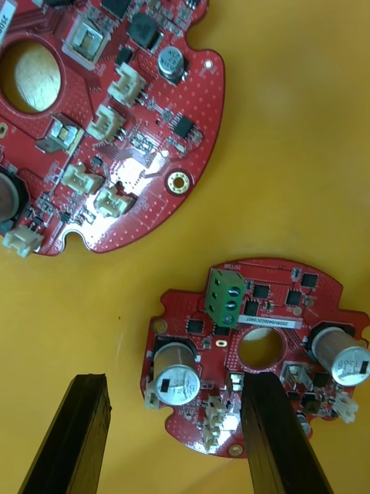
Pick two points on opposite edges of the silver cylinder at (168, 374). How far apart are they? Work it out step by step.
Physical size: about 1.5 cm
Edge pixels: (153, 374), (197, 374)
Size in pixels = 197 - 153 = 44 px
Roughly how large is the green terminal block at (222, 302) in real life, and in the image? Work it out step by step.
Physical size: about 2.0 cm
Edge pixels: (218, 325), (229, 271)
Size in pixels = sqrt((229 - 218)^2 + (325 - 271)^2) = 55 px
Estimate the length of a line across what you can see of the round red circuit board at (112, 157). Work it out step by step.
Physical size: about 6.3 cm
Edge pixels: (112, 15), (112, 249)
Size in pixels = 249 - 15 = 234 px
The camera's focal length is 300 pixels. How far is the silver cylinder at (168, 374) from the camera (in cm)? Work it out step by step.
Distance = focal length * physical size / size in pixels = 300 * 1.5 / 44 = 10.2 cm
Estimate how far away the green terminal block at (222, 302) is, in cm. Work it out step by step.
Distance = focal length * physical size / size in pixels = 300 * 2.0 / 55 = 10.9 cm
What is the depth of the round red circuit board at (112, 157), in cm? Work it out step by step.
Distance = focal length * physical size / size in pixels = 300 * 6.3 / 234 = 8.1 cm
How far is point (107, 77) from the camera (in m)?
0.080
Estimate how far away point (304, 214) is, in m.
0.109
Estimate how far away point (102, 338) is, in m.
0.124
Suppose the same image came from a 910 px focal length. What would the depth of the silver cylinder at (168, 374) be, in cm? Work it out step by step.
Distance = focal length * physical size / size in pixels = 910 * 1.5 / 44 = 31.0 cm
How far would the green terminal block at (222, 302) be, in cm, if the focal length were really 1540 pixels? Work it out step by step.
Distance = focal length * physical size / size in pixels = 1540 * 2.0 / 55 = 56.0 cm
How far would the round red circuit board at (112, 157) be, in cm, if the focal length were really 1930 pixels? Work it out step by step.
Distance = focal length * physical size / size in pixels = 1930 * 6.3 / 234 = 52.0 cm
